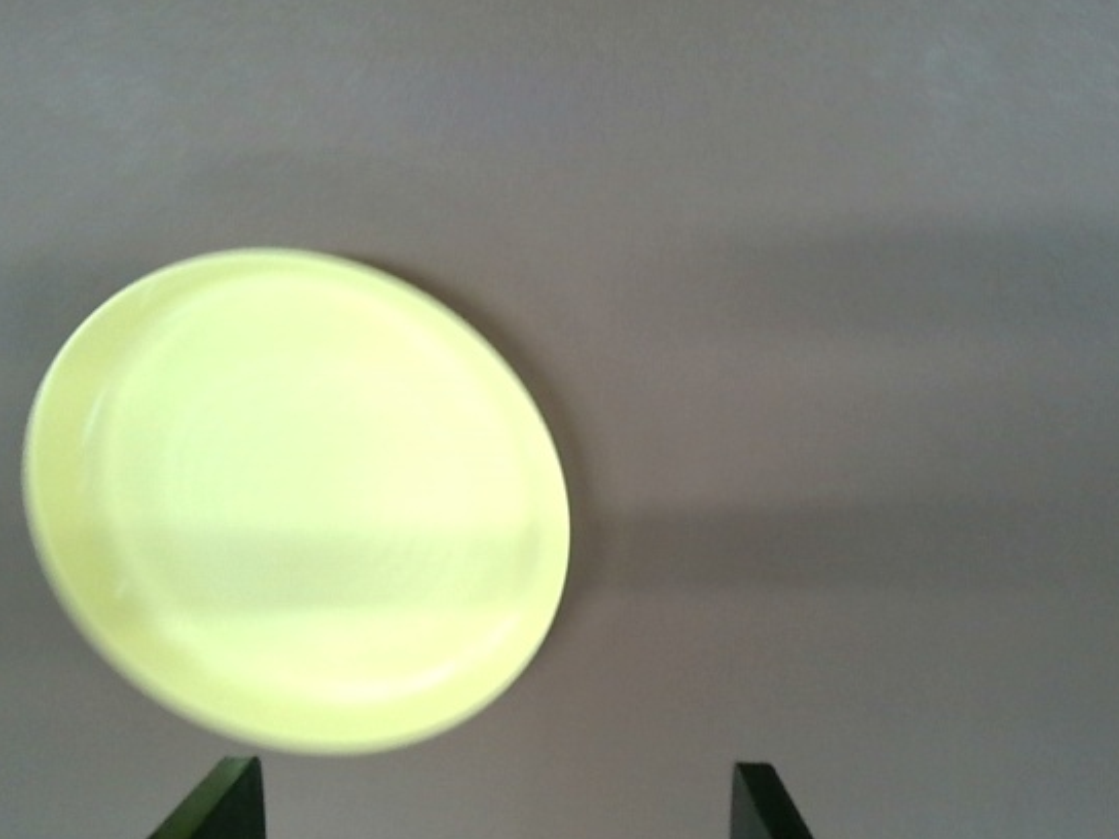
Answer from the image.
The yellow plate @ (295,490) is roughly 7in across.
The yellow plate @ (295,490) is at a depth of 11in.
